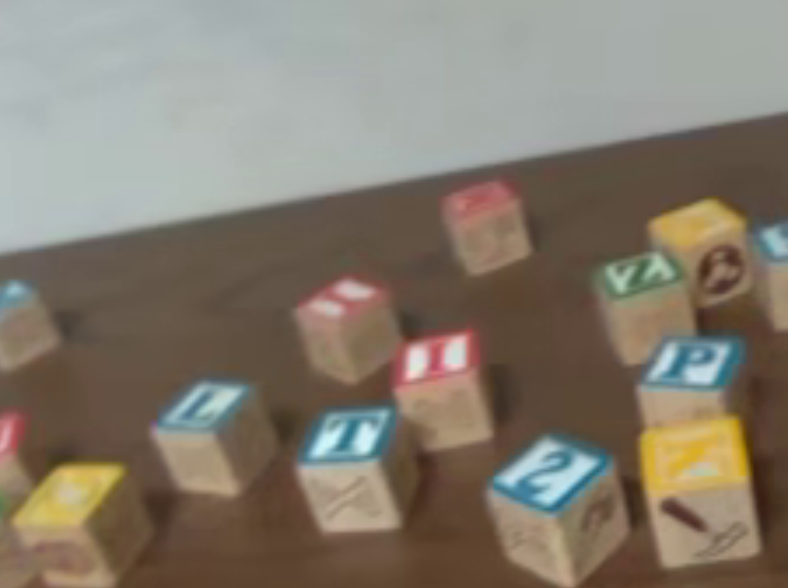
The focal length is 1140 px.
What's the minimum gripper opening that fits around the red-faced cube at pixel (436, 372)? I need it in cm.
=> 3.1
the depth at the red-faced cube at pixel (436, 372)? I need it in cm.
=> 40.3
